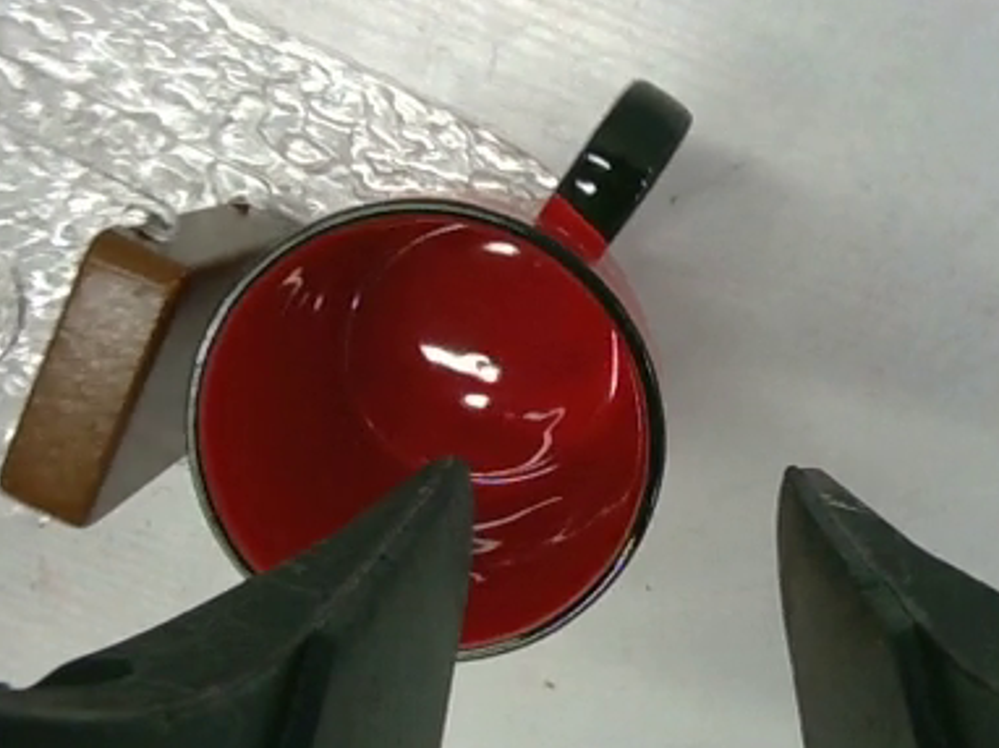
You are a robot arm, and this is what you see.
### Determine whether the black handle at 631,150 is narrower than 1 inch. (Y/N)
Y.

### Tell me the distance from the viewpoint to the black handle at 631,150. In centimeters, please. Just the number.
18.7

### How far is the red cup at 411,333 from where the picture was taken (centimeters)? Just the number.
26.2

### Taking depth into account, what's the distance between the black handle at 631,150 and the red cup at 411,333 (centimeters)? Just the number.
9.9

